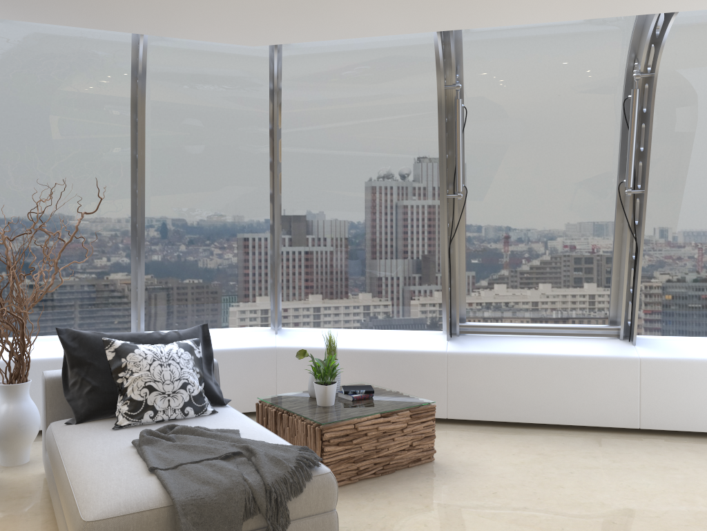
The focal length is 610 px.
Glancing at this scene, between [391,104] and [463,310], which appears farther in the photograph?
[463,310]

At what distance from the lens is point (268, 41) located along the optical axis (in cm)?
413

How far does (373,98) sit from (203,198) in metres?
1.75

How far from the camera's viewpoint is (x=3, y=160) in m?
4.89

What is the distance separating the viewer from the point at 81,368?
12.6ft

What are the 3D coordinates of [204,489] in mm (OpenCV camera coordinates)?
(-642, 960, 2631)

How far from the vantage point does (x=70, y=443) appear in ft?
11.0

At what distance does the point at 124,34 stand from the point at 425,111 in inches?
97.0

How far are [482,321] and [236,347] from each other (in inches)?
89.1

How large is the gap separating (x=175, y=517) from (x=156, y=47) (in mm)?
3687

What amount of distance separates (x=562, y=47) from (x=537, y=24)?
1.00ft

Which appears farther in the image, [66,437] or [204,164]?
[204,164]

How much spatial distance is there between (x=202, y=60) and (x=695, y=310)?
183 inches

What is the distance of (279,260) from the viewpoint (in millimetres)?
5876

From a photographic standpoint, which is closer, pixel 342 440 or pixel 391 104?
pixel 342 440

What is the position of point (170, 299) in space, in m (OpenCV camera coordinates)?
(-1.70, 0.31, 5.68)

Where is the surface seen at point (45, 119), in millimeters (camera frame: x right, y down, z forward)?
(-2461, -1168, 4899)

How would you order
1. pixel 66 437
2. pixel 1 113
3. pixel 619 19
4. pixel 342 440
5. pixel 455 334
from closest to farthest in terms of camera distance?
pixel 66 437 < pixel 342 440 < pixel 619 19 < pixel 1 113 < pixel 455 334

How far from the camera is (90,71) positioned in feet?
15.9

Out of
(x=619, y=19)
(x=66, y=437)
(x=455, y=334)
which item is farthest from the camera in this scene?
(x=455, y=334)

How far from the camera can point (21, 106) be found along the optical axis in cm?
482

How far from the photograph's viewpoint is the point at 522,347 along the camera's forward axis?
5.23 metres

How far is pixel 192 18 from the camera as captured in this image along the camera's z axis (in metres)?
3.73
